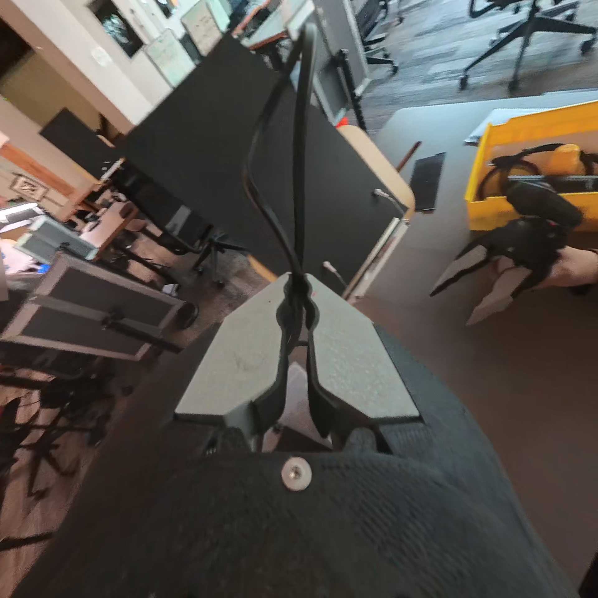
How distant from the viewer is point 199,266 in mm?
2337

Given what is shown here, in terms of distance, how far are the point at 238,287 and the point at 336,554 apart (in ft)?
6.71

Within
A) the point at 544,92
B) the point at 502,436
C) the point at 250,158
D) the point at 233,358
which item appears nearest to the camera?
the point at 233,358

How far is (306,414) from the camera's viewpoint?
0.52 meters

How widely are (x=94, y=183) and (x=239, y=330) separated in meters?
3.88

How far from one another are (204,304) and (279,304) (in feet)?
7.14

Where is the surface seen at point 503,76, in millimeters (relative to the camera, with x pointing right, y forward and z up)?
(1392, 1705, 1513)

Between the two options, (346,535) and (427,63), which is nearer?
(346,535)

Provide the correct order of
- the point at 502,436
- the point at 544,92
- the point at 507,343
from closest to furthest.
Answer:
the point at 502,436, the point at 507,343, the point at 544,92

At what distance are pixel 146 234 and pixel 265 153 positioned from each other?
1.62 m

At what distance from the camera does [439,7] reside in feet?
8.33

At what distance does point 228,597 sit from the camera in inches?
1.45

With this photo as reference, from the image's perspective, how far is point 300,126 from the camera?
10.8 centimetres

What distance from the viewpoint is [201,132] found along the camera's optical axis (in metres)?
0.41

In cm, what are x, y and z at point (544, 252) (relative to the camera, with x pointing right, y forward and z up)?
(31.3, 32.0, 5.9)

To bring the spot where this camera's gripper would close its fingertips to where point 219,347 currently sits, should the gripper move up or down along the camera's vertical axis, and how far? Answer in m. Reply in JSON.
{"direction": "down", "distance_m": 0.031}

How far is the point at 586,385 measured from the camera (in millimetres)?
356

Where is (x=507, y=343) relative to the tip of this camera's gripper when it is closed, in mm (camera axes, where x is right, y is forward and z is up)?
(349, 267, -89)

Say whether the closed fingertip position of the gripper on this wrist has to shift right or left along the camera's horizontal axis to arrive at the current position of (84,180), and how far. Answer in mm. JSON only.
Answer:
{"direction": "left", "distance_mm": 2959}

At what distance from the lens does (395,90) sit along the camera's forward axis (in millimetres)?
2249

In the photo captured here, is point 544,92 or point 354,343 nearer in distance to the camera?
point 354,343

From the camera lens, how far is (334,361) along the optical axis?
0.08 metres

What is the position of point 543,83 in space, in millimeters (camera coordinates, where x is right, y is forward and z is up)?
(1488, 1528, 1314)

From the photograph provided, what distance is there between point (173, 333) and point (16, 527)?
6.092 ft

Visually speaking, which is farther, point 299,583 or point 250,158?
point 250,158

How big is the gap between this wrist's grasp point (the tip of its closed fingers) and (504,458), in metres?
0.43

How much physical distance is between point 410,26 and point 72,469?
5136mm
